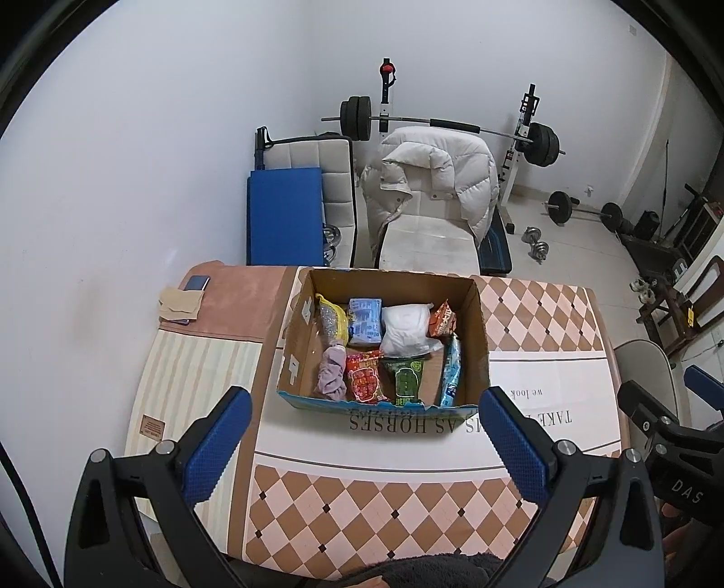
[request] depth of the spot at (445, 239)
Report lengths in centimeters.
[reply] Looking through the camera, the spot at (445, 239) is about 115.5 centimeters away.
[request] distance the phone at (197, 284) and the blue pack at (364, 321)
Report lengths in centimeters.
[reply] As the crow flies, the phone at (197, 284) to the blue pack at (364, 321) is 48.1 centimeters.
[request] 200 centimeters — is the barbell rack at (447, 125) closer than that to the camera? (yes/no)
[reply] yes
[request] Hey, which is nearer the camera, the spot at (178, 396) or the spot at (412, 232)?
[reply] Of the spot at (178, 396) and the spot at (412, 232), the lower depth value goes to the spot at (178, 396).
[request] From the camera, how far is the red snack bag at (364, 378) (centimeters)?
[reply] Looking through the camera, the red snack bag at (364, 378) is about 47.8 centimeters away.
[request] The blue pack at (364, 321) — depth (centimeters)?
[reply] From where the picture was taken, the blue pack at (364, 321) is about 54.5 centimeters away.
[request] Given the white bag at (404, 328) and the phone at (197, 284), return the one farther from the camera.
[reply] Looking at the white bag at (404, 328) and the phone at (197, 284), the one further back is the phone.
